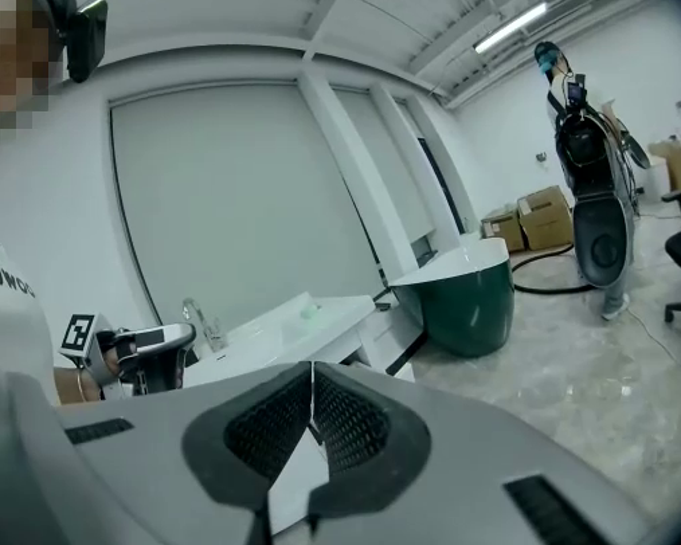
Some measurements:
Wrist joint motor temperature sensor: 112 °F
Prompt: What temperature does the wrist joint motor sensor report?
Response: The wrist joint motor sensor reports a temperature of 112 °F.

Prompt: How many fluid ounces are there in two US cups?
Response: There are 16 US fluid ounces in two US cups.

Prompt: The green tub near (466, 300) to the spot at pixel (446, 325), how far, in cm?
Response: 23.7 centimetres

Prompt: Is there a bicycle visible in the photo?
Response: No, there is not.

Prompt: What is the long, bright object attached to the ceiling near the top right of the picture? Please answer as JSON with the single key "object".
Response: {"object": "ceiling light"}

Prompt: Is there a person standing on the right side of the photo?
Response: Yes, a person is standing on the right side.

Prompt: Tell me which of the green tub near (466, 300) and the spot at pixel (446, 325) sits nearer to the lens.
Response: the green tub near (466, 300)

